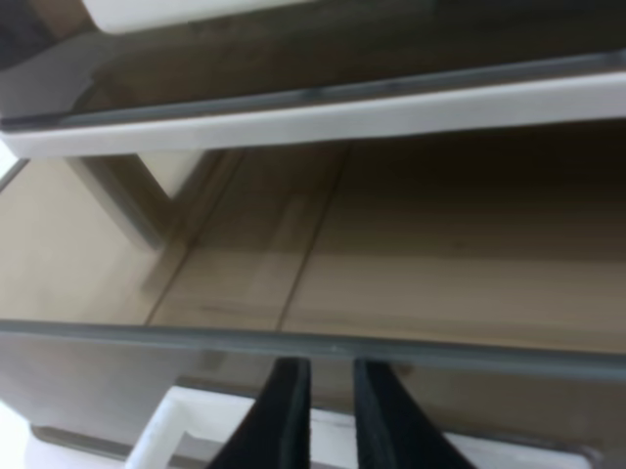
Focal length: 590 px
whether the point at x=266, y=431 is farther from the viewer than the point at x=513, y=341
No
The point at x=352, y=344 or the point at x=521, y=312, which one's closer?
The point at x=352, y=344
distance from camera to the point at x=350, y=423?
Roughly 131mm
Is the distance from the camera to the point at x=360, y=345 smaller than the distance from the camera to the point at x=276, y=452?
No
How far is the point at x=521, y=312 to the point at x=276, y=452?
Roughly 145mm
